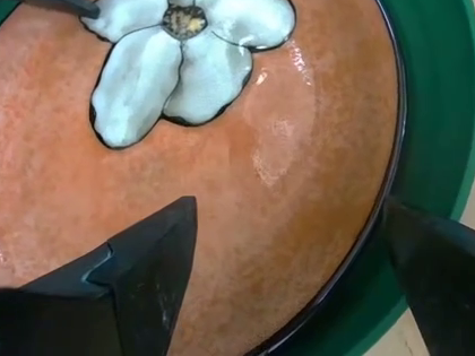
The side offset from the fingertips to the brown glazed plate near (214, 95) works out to 34 mm to the left.
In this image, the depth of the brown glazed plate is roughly 160 mm.
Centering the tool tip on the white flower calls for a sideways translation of 50 mm to the left.
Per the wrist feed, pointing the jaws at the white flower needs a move up.
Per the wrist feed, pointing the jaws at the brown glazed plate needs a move up.
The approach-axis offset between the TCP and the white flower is 90 mm.
